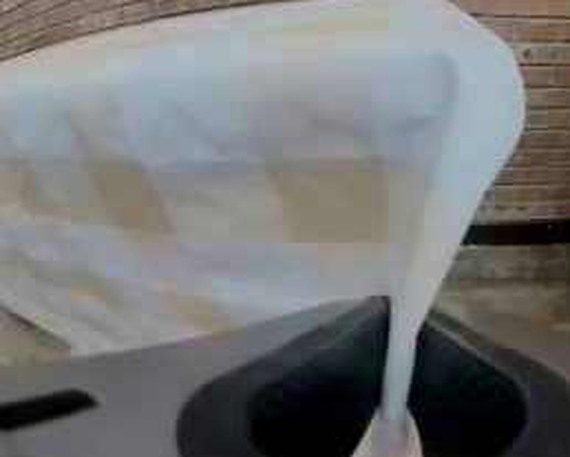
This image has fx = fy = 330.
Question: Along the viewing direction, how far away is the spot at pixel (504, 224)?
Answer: Looks like 87.0 cm.

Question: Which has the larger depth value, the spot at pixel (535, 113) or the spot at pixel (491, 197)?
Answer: The more distant is the spot at pixel (491, 197).

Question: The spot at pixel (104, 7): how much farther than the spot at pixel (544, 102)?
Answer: The spot at pixel (104, 7) is 30.9 cm farther back.

